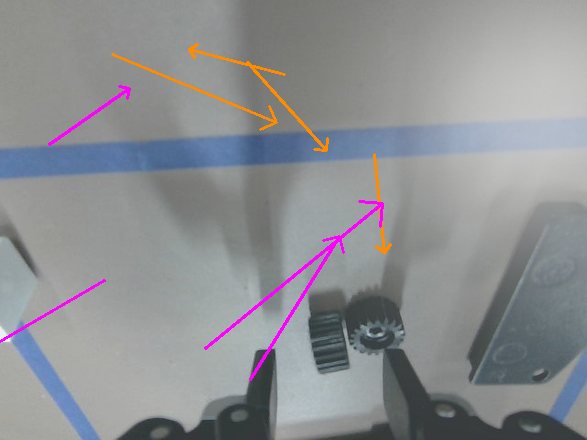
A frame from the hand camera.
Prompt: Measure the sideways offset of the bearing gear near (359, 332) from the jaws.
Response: 1.1 cm to the right

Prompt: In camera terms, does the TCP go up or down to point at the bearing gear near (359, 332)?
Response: up

